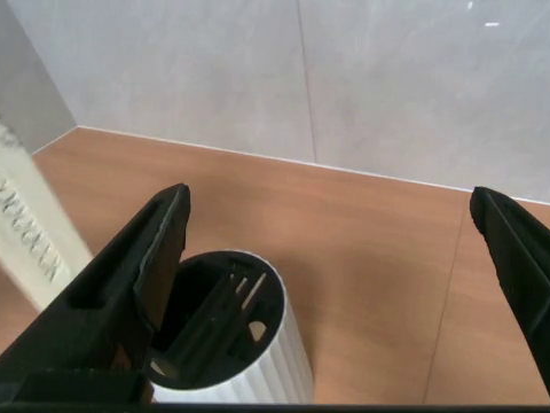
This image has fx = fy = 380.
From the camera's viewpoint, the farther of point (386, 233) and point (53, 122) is point (53, 122).
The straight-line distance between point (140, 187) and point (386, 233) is 573 mm.
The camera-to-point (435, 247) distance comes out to 604 mm.
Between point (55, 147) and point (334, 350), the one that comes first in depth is point (334, 350).
